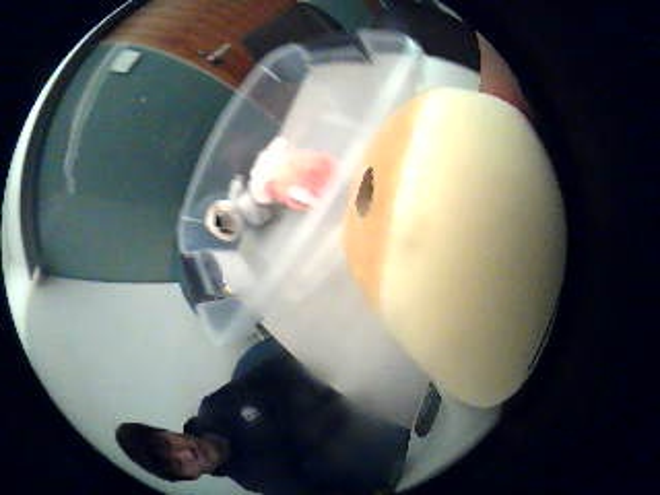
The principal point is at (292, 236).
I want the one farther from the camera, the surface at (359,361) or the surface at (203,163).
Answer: the surface at (203,163)
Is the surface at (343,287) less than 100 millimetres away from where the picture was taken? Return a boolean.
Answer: false
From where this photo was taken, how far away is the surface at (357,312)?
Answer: 234 millimetres
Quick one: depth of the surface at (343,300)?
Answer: 253 millimetres
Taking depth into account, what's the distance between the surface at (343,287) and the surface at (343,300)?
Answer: 22 millimetres
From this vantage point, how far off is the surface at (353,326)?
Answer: 235 millimetres
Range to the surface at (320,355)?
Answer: 261 millimetres
